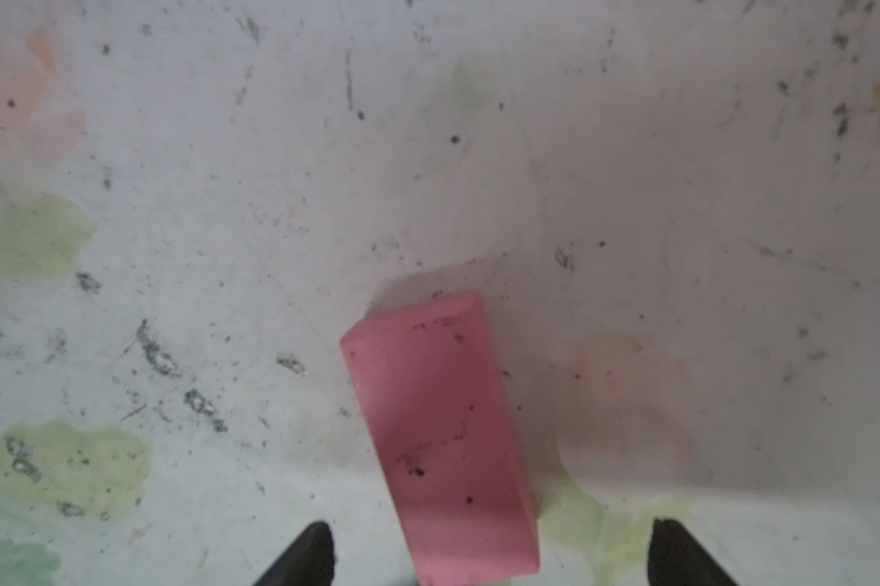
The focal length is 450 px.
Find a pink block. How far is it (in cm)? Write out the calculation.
Pixel: (418, 353)
Endpoints: (381, 463), (513, 429)
Apparent size = sqrt((513 - 381)^2 + (463 - 429)^2) = 136 px
Physical size: about 2.9 cm
Distance from the camera = focal length * physical size / apparent size = 450 * 2.9 / 136 = 9.6 cm
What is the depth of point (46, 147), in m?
0.101
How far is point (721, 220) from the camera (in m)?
0.097
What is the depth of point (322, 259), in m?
0.103
